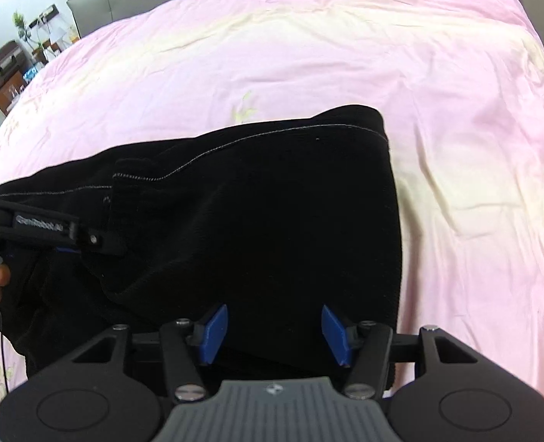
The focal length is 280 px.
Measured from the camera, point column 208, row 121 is 34.5 centimetres away.
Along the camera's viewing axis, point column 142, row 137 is 36.5 centimetres out.
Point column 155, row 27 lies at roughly 63.2 centimetres from the camera.
